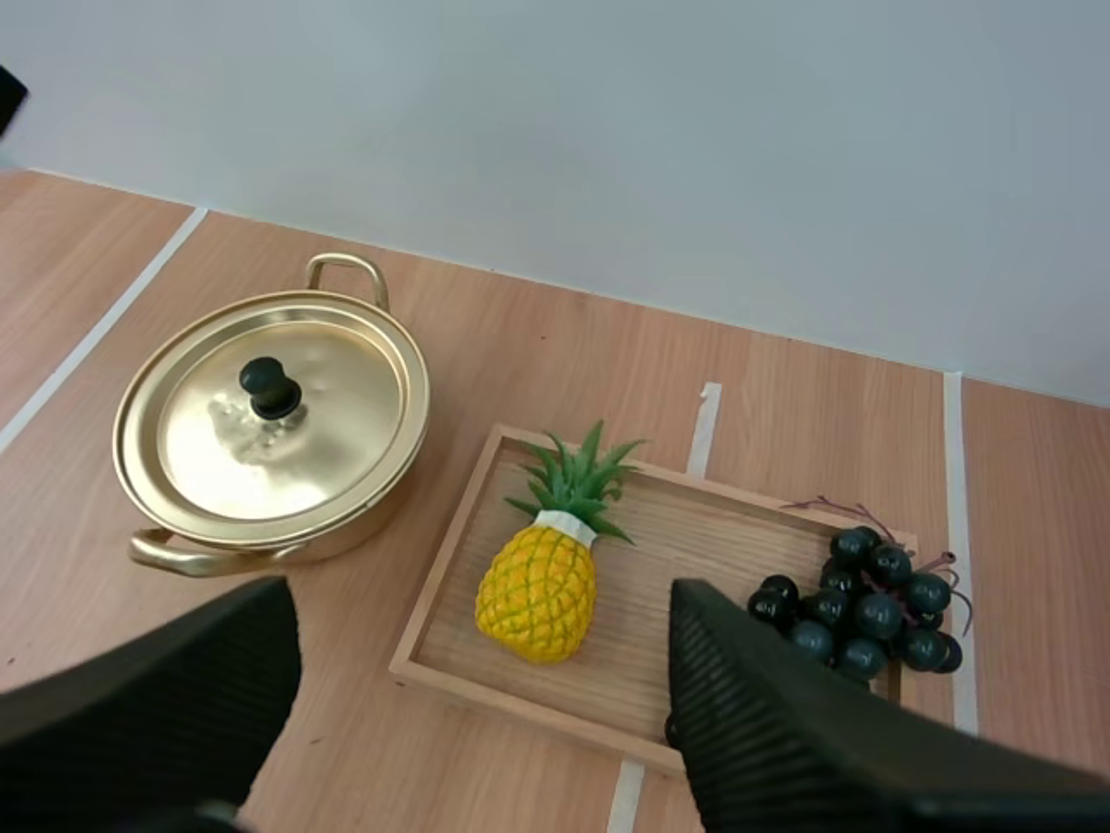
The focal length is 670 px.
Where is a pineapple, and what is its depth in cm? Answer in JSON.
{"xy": [538, 590], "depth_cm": 32.2}
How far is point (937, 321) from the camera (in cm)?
44.5
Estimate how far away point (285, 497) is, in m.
0.342
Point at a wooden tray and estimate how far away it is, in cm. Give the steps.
Pixel: (696, 528)
Endpoints: (574, 738), (666, 470)
Size in the image = sqrt((666 - 574)^2 + (738 - 470)^2) = 283 px
Physical size ≈ 15.7 cm
Depth = focal length * physical size / size in the image = 670 * 15.7 / 283 = 37.2 cm
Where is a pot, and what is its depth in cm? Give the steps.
Pixel: (271, 426)
Endpoints: (134, 502), (422, 358)
Size in the image = sqrt((422 - 134)^2 + (502 - 358)^2) = 322 px
Physical size ≈ 16.5 cm
Depth = focal length * physical size / size in the image = 670 * 16.5 / 322 = 34.3 cm
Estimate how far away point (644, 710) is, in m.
0.345
